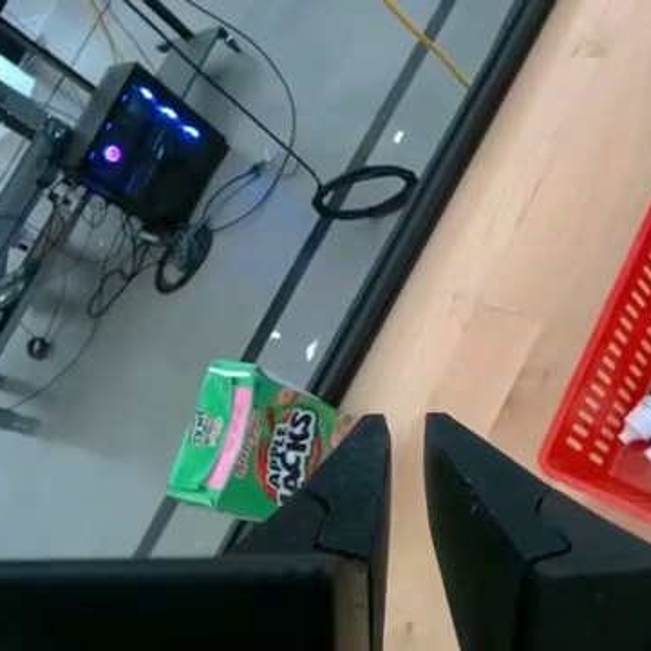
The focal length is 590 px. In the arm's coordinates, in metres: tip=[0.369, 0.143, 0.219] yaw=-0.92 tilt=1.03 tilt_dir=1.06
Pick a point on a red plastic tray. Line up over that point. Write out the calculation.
Red plastic tray: at (612, 391)
Going straight down, the gripper lands at: (637, 586)
Error right in the picture ~ 0.014 m (measured parallel to the ground, though from here the point appears left of the landing spot)
Error up in the picture ~ 0.083 m
Picture right, in the arm's axes = (cos(yaw), sin(yaw)) = (cos(-0.92), sin(-0.92)) = (0.606, -0.796)
Picture up, in the arm's axes = (-sin(yaw), cos(yaw)) = (0.796, 0.606)
Move = error right * picture right + error up * picture up = 0.014 * (0.606, -0.796) + 0.083 * (0.796, 0.606) = (0.075, 0.039) m
Target = tip + move = (0.369, 0.143) + (0.075, 0.039) = (0.444, 0.182) m
Length of the move = sqrt(0.075**2 + 0.039**2) = 0.085 m
Already lined up (within 0.02 m)? 0.085 >= 0.02, so no
